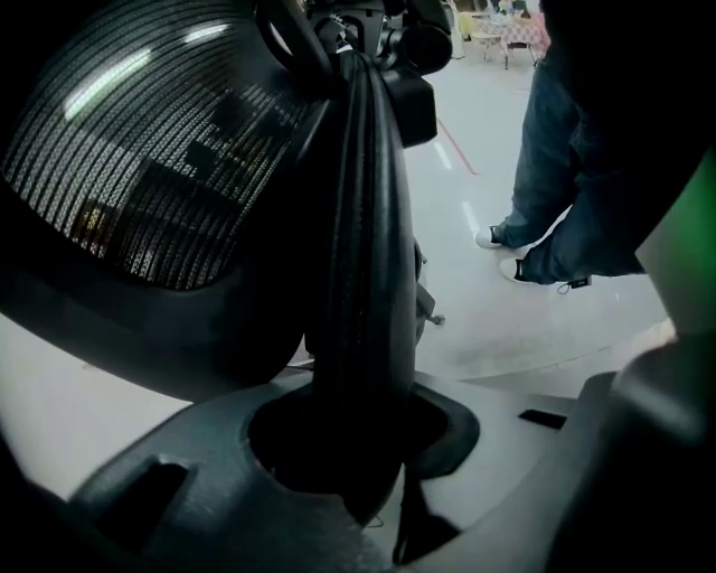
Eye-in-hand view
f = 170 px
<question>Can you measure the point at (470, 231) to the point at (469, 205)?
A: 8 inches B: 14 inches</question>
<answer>A</answer>
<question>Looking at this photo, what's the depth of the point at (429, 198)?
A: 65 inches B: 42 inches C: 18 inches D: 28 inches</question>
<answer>B</answer>
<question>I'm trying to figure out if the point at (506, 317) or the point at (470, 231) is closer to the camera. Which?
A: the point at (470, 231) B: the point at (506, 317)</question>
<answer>B</answer>
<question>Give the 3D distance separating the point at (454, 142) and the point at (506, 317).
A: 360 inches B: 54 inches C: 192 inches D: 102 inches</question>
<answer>B</answer>
